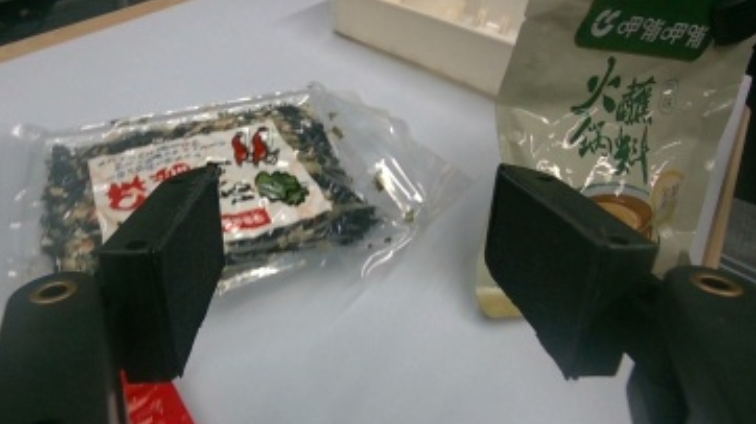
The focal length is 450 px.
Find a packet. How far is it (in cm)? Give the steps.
Position in the image: (621, 86)
Endpoints: (510, 63), (724, 127)
Size in the image = √((724 − 510)² + (127 − 63)²) = 223 px
Real size ≈ 11.2 cm
Distance = focal length × real size / size in the image = 450 × 11.2 / 223 = 22.6 cm
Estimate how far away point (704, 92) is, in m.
0.217
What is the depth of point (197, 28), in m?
0.445
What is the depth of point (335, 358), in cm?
21.0
